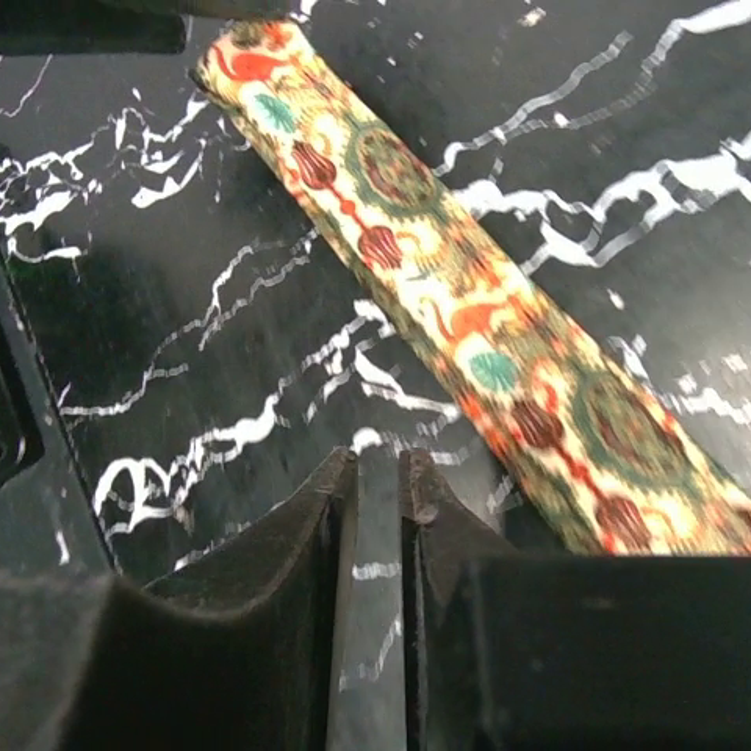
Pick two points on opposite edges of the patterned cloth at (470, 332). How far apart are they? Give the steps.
Physical span ≈ 4.1 cm
Endpoints: (432, 370), (526, 278)
Span in the image = √((526 - 432)² + (370 - 278)²) = 132 px
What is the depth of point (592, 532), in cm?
18.6
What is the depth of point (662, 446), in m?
0.190
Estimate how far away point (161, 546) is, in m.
0.255
